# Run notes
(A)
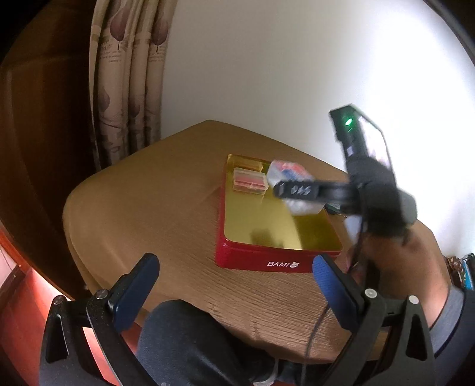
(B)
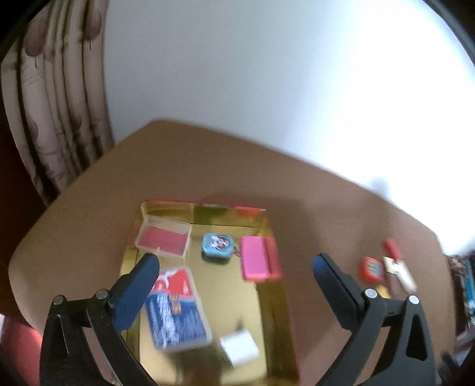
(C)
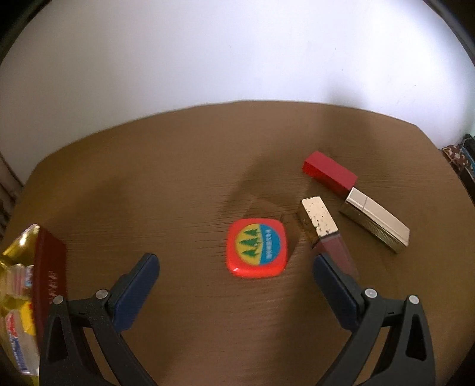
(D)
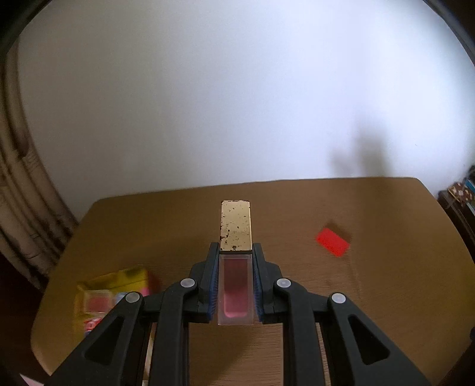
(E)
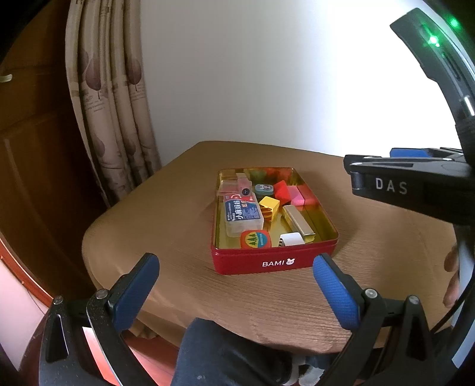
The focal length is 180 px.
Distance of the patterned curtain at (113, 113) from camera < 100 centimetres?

Yes

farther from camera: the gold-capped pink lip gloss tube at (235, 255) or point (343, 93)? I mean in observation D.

Point (343, 93)

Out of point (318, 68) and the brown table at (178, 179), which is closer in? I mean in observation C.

The brown table at (178, 179)

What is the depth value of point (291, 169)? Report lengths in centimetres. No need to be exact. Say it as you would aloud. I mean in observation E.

Forty-three centimetres

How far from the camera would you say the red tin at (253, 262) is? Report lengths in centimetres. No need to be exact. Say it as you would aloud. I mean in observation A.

Twenty-three centimetres

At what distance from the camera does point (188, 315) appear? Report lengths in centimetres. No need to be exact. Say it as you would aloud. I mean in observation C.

Twelve centimetres

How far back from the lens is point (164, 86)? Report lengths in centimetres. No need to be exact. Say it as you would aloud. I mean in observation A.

Seventy-three centimetres

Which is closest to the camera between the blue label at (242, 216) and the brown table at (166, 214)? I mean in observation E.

The blue label

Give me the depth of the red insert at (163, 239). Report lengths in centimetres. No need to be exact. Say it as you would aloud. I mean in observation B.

Twenty-four centimetres

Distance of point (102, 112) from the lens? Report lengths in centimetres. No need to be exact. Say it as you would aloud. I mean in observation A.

Forty-nine centimetres

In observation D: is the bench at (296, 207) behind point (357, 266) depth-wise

Yes

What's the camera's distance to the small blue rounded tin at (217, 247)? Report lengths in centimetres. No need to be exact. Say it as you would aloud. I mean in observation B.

Twenty-five centimetres

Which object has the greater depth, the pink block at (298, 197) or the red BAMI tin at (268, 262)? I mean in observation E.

The pink block

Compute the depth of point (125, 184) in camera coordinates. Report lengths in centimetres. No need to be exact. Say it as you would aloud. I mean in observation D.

Fifty-seven centimetres

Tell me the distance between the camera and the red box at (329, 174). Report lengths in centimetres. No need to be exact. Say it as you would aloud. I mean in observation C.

Eighteen centimetres

